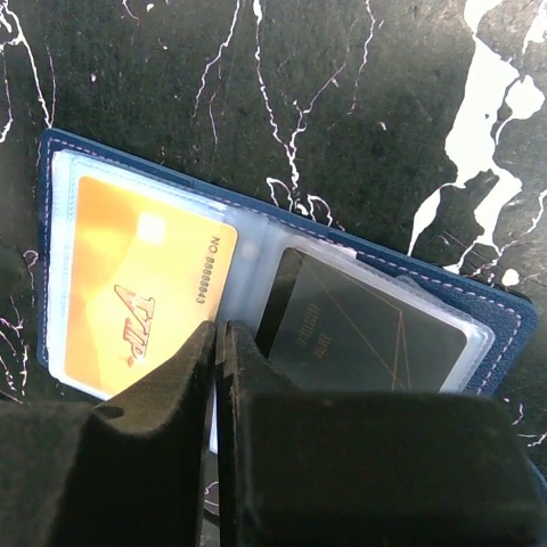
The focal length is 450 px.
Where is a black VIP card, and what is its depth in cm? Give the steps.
Location: (334, 333)
Edges: (267, 303), (439, 387)
Size in the image = √((439 − 267)² + (387 − 303)²) = 191 px
True size ≈ 5.5 cm
Depth = focal length × true size / size in the image = 450 × 5.5 / 191 = 13.0 cm
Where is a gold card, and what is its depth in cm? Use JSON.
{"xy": [152, 261], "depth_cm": 14.8}
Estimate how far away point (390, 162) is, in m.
0.117
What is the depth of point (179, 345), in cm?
15.6
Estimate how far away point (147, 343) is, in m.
0.162
